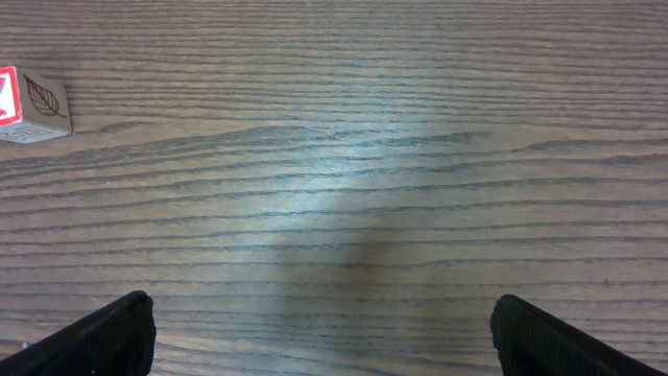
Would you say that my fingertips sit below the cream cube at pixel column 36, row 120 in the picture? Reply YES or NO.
YES.

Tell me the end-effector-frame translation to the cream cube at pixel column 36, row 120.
155 mm left, 30 mm up and 101 mm forward.

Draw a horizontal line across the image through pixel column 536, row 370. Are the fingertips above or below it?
Above.

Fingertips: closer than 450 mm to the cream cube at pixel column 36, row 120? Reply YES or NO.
YES.

